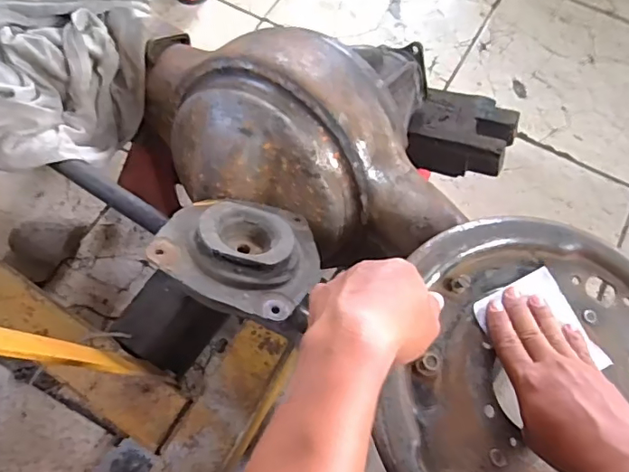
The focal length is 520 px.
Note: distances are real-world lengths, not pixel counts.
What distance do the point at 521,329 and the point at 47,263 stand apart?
73.5 centimetres

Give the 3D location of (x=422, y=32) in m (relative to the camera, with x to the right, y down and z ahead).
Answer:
(0.222, -0.410, 1.094)

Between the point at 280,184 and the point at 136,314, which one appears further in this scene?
the point at 136,314

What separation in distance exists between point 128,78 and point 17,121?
4.98 inches

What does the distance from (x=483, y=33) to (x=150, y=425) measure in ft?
3.168

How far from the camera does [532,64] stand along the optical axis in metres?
1.040

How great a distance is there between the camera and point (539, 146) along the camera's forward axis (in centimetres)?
96.5

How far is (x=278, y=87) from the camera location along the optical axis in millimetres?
484

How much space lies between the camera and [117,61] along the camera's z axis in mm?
580

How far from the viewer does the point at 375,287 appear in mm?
322

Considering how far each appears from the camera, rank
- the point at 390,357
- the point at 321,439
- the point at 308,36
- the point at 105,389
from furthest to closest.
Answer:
the point at 105,389 → the point at 308,36 → the point at 390,357 → the point at 321,439

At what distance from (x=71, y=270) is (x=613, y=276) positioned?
765 mm

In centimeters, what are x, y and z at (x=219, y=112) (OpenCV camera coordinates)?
(-8.7, -11.1, 49.3)

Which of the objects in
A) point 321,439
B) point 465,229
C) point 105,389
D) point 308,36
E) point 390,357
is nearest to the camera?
point 321,439

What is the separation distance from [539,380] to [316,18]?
0.918m

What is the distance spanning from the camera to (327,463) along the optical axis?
24.8cm

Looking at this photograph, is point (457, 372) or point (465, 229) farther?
point (465, 229)

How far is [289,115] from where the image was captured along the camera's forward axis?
484 millimetres

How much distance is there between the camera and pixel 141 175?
81.4 cm

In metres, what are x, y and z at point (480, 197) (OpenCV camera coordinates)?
(0.297, -0.065, 0.924)

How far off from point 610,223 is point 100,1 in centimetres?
84.1

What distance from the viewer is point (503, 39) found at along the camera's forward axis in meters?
1.077

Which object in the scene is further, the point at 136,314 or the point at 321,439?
the point at 136,314
